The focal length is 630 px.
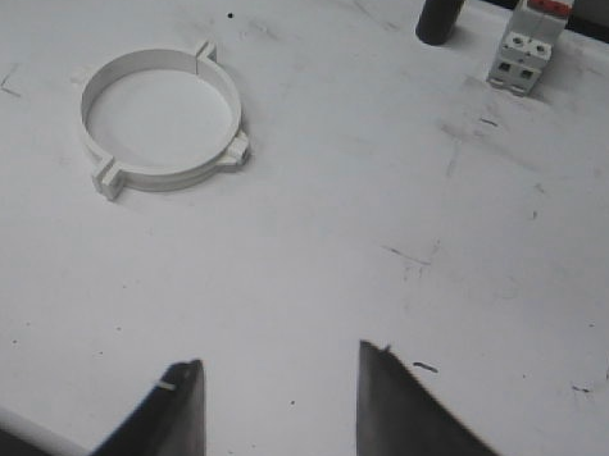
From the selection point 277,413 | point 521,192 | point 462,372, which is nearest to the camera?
point 277,413

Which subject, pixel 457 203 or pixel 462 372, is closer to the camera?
pixel 462 372

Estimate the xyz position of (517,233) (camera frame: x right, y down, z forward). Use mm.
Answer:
(151, 4, 459)

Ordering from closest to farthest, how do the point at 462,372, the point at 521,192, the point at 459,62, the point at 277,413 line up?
the point at 277,413 < the point at 462,372 < the point at 521,192 < the point at 459,62

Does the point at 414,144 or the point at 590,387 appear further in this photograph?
the point at 414,144

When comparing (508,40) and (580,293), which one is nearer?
(580,293)

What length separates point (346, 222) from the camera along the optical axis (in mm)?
449

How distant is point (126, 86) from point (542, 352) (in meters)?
0.356

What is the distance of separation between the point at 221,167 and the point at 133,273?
10.3 centimetres

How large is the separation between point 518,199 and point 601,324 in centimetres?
10.3

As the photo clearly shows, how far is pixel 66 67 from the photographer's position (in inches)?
19.42

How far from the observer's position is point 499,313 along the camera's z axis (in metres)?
0.425

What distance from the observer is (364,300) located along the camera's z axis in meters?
0.419

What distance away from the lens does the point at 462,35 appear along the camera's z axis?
0.554m

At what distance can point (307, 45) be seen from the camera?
532 millimetres

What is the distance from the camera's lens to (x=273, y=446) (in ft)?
1.200

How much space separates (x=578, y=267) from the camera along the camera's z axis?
0.450m

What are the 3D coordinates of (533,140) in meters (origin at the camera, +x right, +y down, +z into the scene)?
(0.178, -0.068, 0.504)

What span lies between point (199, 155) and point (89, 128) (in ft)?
0.276

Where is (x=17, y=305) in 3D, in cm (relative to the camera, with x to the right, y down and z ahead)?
(-18.1, 4.9, 39.1)

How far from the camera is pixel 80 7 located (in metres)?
0.527

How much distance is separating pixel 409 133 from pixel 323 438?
243 mm

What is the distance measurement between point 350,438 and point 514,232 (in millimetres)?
192
